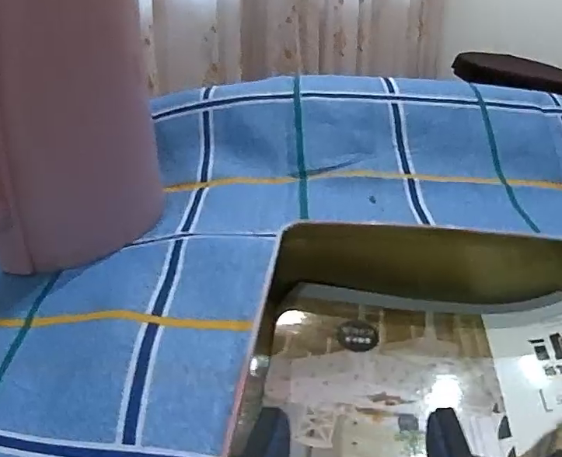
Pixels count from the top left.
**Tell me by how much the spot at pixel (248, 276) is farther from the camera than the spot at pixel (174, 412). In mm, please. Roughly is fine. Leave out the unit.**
77

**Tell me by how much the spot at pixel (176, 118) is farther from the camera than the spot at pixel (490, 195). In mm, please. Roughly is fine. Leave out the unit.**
67

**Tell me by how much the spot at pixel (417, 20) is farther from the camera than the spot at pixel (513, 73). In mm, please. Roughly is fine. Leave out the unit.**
273

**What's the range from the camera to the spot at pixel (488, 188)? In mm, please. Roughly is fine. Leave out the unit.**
333

